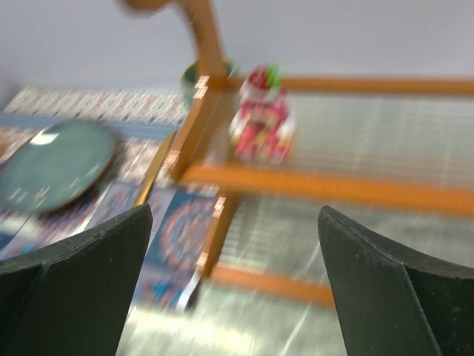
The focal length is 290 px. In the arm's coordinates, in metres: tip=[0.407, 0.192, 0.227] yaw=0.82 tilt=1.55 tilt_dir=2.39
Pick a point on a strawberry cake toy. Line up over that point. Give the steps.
Strawberry cake toy: at (262, 131)
Going straight down, the gripper lands at: (277, 317)
Offset right in the picture ≈ 0.014 m (as if seen from straight overhead; perspective puts the point's pixel left of the landing spot)
Offset up in the picture ≈ 0.091 m
Picture right, in the arm's axes = (cos(yaw), sin(yaw)) = (cos(0.82), sin(0.82)) = (0.682, 0.731)
Picture up, in the arm's axes = (-sin(yaw), cos(yaw)) = (-0.731, 0.682)
Move = offset right × picture right + offset up × picture up = 0.014 × (0.682, 0.731) + 0.091 × (-0.731, 0.682) = (-0.057, 0.072) m
Target = tip + move = (0.407, 0.192) + (-0.057, 0.072) = (0.350, 0.264) m
Length of the move = √((-0.057)² + 0.072²) = 0.092 m
Lined up already (within 0.02 m)? 0.092 ≥ 0.02, so no
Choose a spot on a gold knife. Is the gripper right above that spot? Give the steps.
Gold knife: at (152, 172)
Going straight down, the gripper lands at: (277, 317)
Offset right in the picture ≈ -0.188 m
Offset up in the picture ≈ 0.222 m
Picture right, in the arm's axes = (cos(yaw), sin(yaw)) = (cos(0.82), sin(0.82)) = (0.682, 0.731)
Picture up, in the arm's axes = (-sin(yaw), cos(yaw)) = (-0.731, 0.682)
Move = offset right × picture right + offset up × picture up = -0.188 × (0.682, 0.731) + 0.222 × (-0.731, 0.682) = (-0.290, 0.014) m
Target = tip + move = (0.407, 0.192) + (-0.290, 0.014) = (0.117, 0.206) m
Length of the move = √((-0.290)² + 0.014²) = 0.290 m
Lined up (within 0.02 m)? 0.290 ≥ 0.02, so no
